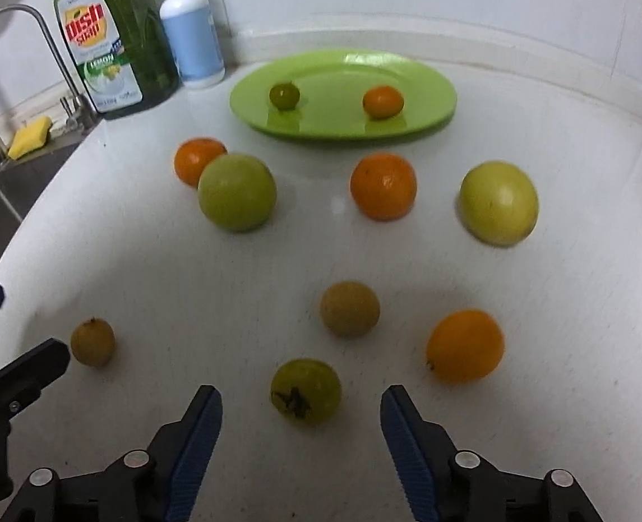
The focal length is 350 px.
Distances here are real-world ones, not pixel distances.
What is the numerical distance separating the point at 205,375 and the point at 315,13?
1.474 feet

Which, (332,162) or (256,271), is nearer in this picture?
(256,271)

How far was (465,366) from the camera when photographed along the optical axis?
132mm

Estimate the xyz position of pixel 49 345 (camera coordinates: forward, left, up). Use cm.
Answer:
(10.9, 11.4, -3.2)

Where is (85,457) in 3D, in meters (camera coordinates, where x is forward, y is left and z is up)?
(0.130, 0.125, -0.102)

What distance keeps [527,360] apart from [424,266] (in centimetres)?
7.9

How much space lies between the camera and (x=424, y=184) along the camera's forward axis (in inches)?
9.29

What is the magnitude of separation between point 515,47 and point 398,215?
0.387 m

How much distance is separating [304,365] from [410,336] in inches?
2.39

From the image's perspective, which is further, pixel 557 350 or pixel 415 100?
pixel 415 100

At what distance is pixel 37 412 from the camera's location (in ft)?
0.473

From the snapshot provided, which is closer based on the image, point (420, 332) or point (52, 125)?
point (420, 332)

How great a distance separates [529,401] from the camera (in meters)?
0.139

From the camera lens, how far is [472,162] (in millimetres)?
251

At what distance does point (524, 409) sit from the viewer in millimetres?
136

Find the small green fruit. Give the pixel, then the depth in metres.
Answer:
[306, 391], 0.126 metres

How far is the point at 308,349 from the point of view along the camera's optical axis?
0.165 metres

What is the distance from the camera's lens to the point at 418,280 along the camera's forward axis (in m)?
0.186
